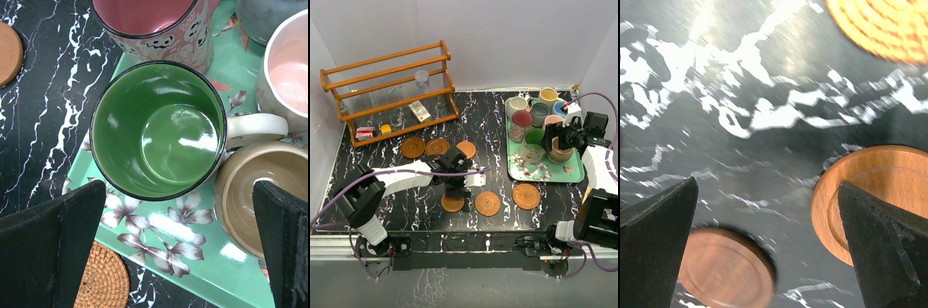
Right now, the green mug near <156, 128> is 14.4 centimeters from the gripper tips.
